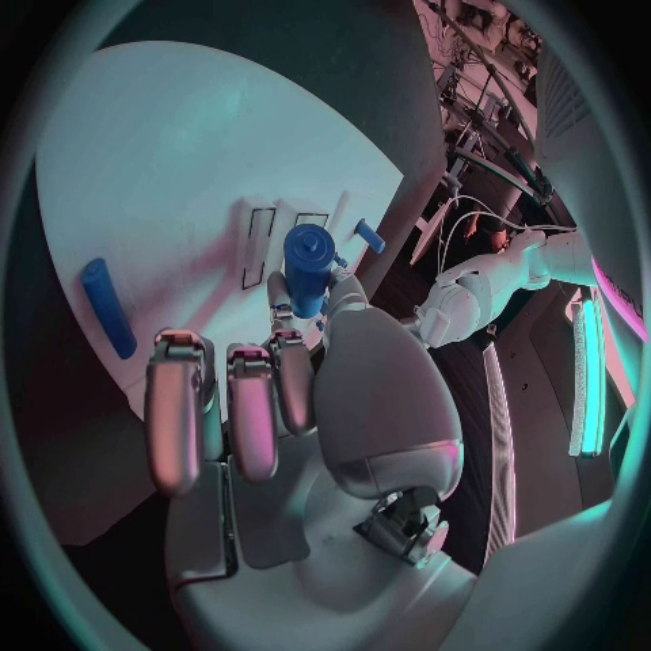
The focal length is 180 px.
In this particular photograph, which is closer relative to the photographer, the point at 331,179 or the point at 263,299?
the point at 331,179

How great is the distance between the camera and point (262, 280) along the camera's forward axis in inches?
5.76

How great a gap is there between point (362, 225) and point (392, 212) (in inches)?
6.08

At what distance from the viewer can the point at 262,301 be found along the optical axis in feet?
0.60

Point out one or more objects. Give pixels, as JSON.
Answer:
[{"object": "long blue rod", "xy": [107, 308]}, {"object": "blue cylindrical peg", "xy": [308, 266]}]

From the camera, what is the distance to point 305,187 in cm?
13.2

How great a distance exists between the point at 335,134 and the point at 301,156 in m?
0.04

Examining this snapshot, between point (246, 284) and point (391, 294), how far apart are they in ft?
5.35

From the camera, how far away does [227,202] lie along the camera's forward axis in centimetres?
9.2

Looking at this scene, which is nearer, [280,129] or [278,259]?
[280,129]

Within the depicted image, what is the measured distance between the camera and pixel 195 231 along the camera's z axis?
8.7cm

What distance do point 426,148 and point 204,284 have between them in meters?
0.41

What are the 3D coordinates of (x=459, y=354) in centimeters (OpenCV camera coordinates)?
(166.1, 29.6, 181.7)

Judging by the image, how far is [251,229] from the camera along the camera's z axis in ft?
0.35

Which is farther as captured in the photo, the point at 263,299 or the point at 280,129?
the point at 263,299

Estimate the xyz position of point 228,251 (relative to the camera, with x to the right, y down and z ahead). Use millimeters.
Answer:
(-65, -41, 115)

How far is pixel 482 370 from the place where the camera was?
2.01 m

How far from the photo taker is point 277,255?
0.14 m
